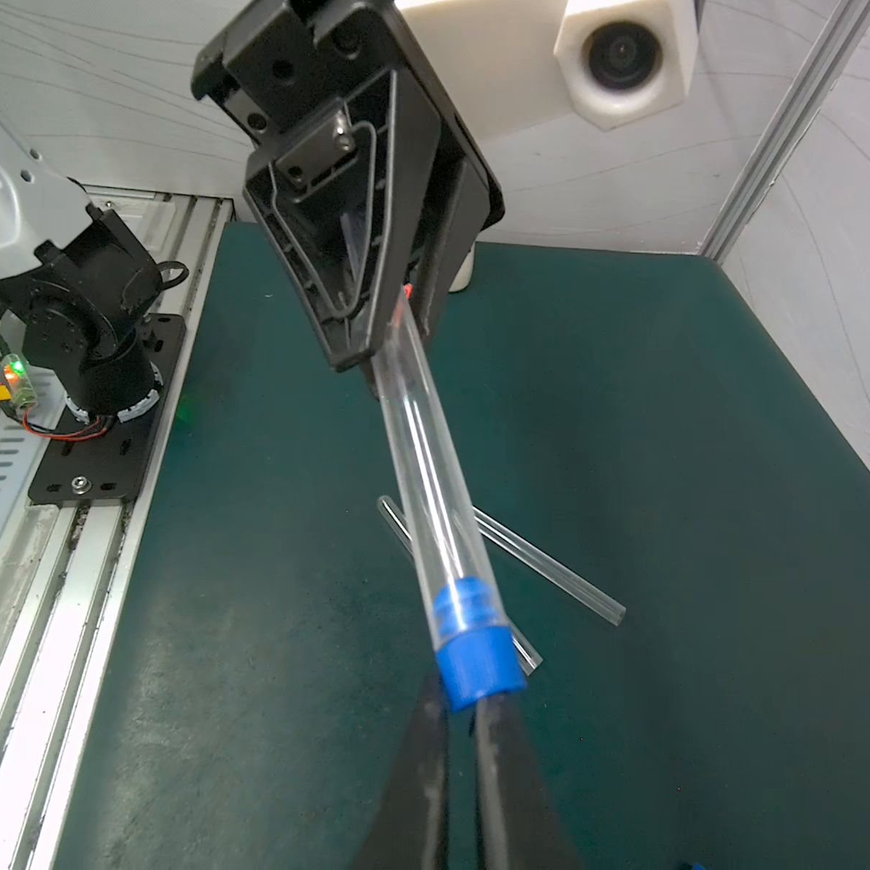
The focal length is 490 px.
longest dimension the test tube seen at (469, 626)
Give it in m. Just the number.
0.088

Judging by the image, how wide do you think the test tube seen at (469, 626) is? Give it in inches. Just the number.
0.6

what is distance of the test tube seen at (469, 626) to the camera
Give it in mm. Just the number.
91

